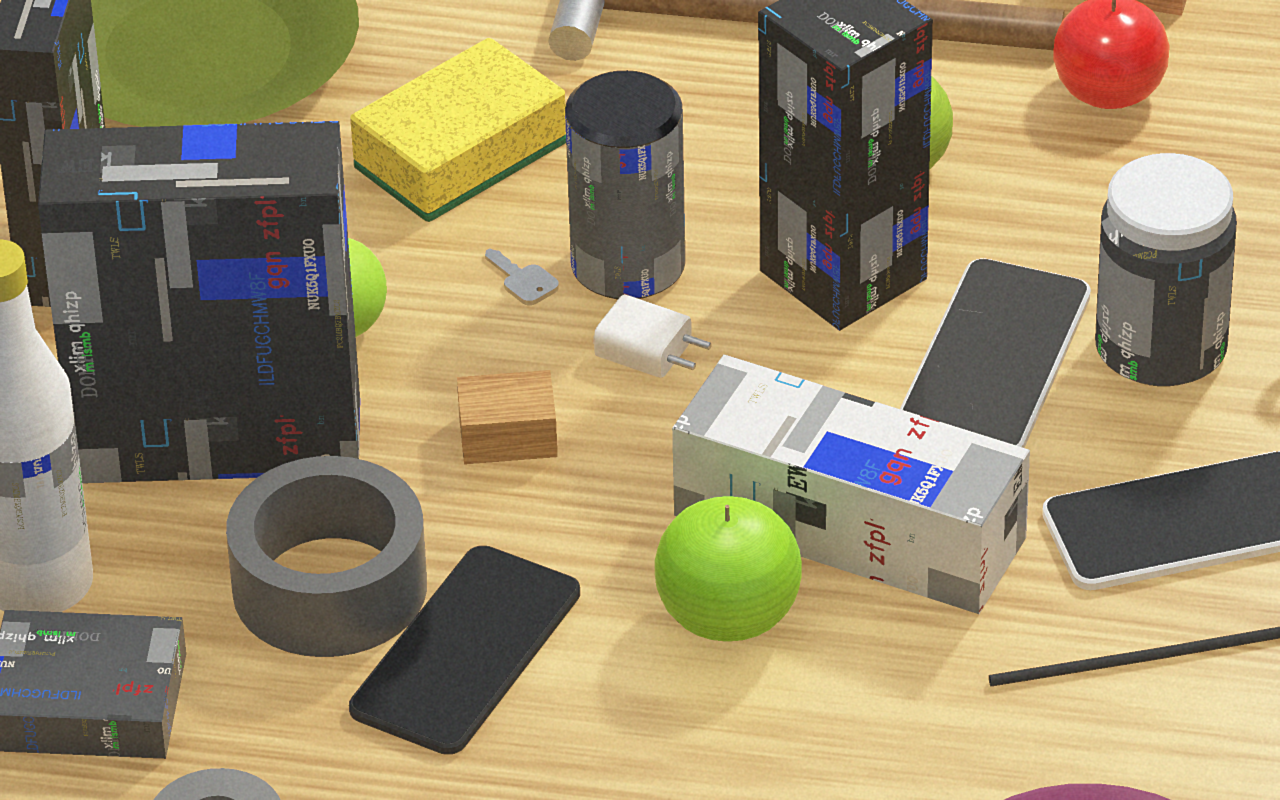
In this image, the depth of the charger located at (645, 337) is roughly 10.0 feet.
The box located at (858, 480) and the charger located at (645, 337) sit about 0.7 feet from each other.
A straight line from the phone located at (998, 349) to the surface at (1226, 391) would be 0.4 feet long.
Going straight from the surface at (1097, 184) to the surface at (577, 135) covers 1.1 feet.
The camera sees the surface at (232, 126) at a depth of 9.5 feet.
The phone located at (998, 349) lies at roughly 10.0 feet from the camera.
